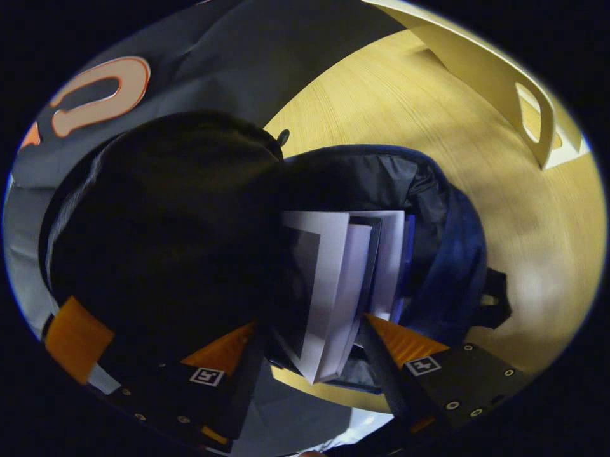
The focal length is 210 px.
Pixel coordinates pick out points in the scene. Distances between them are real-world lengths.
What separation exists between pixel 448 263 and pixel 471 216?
0.173 ft

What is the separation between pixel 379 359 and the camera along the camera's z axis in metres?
0.08

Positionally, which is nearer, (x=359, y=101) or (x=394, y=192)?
(x=394, y=192)

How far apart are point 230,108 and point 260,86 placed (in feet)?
0.31

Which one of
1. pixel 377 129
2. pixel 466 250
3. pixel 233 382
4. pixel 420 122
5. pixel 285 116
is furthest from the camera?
pixel 285 116

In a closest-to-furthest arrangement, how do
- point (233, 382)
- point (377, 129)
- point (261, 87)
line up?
1. point (233, 382)
2. point (377, 129)
3. point (261, 87)

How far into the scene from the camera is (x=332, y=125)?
32.6 centimetres

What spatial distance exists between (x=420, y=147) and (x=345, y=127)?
147 mm

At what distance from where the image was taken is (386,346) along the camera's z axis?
0.09m

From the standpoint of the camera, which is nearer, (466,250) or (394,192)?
(466,250)

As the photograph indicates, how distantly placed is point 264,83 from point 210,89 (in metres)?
0.13

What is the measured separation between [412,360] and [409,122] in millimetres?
284

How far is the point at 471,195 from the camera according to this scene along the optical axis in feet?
0.50

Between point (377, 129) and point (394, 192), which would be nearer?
point (394, 192)

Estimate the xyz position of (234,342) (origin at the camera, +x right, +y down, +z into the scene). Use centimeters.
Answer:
(-4.1, 7.6, 9.7)

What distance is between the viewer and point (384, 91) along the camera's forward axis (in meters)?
0.24

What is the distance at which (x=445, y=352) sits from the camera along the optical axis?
6.2 centimetres

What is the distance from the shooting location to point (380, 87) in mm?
241

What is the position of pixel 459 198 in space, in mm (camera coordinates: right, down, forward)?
(142, -32, 147)

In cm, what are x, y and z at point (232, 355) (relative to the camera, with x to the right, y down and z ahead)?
(-3.7, 7.5, 8.1)

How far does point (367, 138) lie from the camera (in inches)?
10.41

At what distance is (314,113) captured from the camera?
14.57 inches

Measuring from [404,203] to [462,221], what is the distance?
66mm
